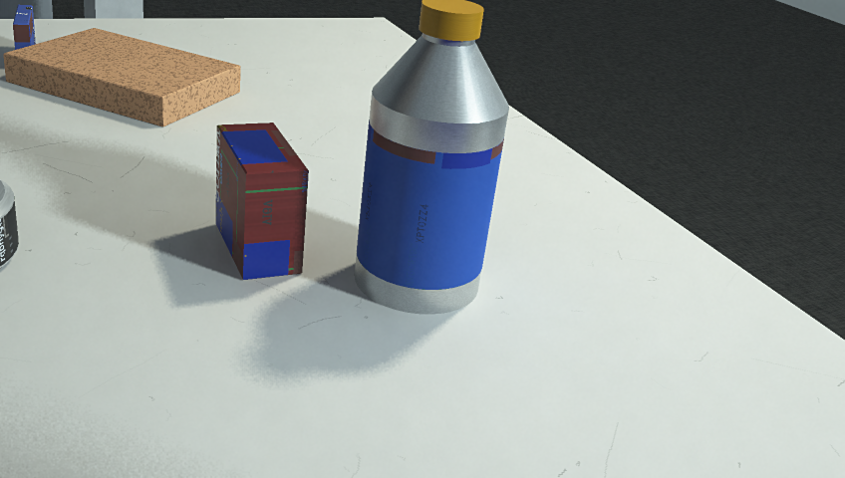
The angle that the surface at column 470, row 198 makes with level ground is 90°.
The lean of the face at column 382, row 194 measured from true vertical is 0°.
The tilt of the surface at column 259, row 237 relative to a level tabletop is 90°.
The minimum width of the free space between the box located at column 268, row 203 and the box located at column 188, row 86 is 0.154 m.
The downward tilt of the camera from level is 28°.
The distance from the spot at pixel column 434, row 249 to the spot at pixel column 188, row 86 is 0.303 m.
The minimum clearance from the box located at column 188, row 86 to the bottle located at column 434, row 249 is 0.224 m.
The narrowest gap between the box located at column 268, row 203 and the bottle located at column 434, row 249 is 0.029 m.
